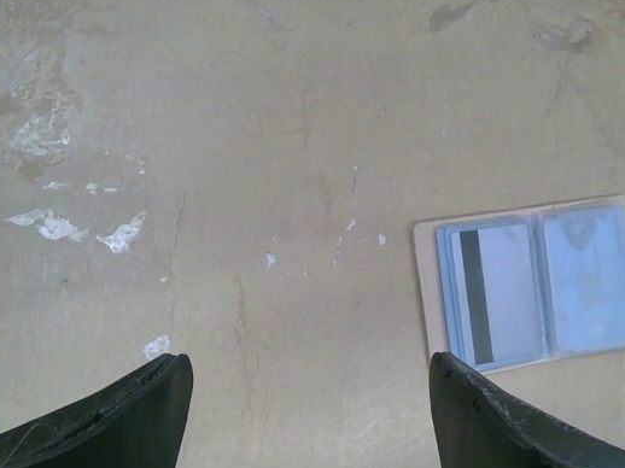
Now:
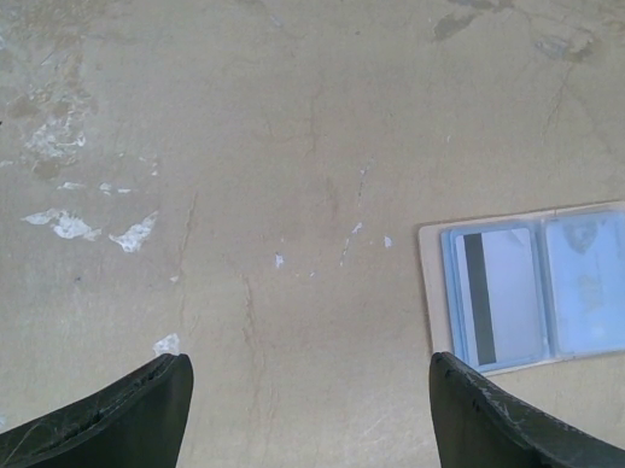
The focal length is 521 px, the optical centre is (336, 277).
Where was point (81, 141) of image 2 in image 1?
[66, 139]
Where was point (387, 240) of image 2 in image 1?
[382, 238]
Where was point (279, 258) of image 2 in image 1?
[271, 257]
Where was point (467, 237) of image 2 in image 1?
[463, 233]
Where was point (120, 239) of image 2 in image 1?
[107, 239]
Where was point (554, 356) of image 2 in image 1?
[552, 354]
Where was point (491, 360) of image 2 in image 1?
[488, 358]
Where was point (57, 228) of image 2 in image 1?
[42, 229]
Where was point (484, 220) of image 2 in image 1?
[481, 216]
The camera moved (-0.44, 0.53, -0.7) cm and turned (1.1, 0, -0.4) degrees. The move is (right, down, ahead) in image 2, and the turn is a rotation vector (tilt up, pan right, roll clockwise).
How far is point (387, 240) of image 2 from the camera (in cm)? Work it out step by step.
Same point in image 1: (382, 238)
Lens distortion: small
Corrected for the turn = (382, 238) rotated by (-1.1, 0, 0.4) degrees = (382, 248)
Parallax in y = 248 - 240 = 8 px, too small to triangulate
Depth by eye ≈ 33.7 cm
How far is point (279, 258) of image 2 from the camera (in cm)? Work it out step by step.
Same point in image 1: (271, 257)
Lens distortion: small
Corrected for the turn = (271, 257) rotated by (-1.1, 0, 0.4) degrees = (271, 267)
Parallax in y = 267 - 258 = 9 px, too small to triangulate
Depth by eye ≈ 32.4 cm
